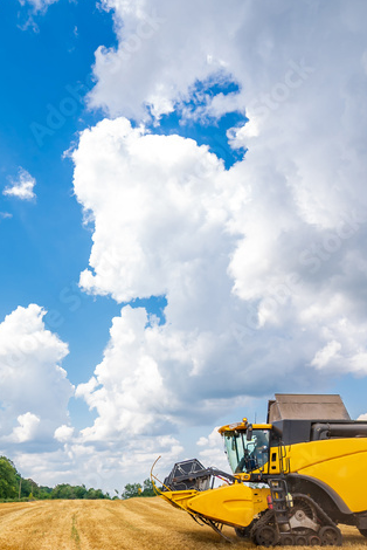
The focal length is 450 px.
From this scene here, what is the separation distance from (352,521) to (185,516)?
33.3 feet

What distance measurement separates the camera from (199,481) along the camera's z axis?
11.2 m

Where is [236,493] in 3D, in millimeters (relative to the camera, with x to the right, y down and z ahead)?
(1121, 4877, 9156)

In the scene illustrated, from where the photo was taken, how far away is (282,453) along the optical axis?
10.0m

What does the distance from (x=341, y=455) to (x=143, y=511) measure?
15.0 meters

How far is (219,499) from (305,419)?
3.30m

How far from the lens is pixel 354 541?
10.3 metres

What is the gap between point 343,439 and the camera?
1021 cm

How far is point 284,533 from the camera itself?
9.16 metres

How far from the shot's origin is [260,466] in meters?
10.6

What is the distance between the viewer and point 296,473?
382 inches

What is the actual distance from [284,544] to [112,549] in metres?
3.76

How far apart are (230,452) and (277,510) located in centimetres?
314

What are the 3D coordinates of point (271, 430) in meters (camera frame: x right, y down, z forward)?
(2.20, 4.16, 11.01)

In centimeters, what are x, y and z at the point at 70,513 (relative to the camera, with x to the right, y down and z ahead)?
(-555, 1204, 2027)

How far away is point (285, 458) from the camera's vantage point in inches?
389

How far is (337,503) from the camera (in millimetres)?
9703
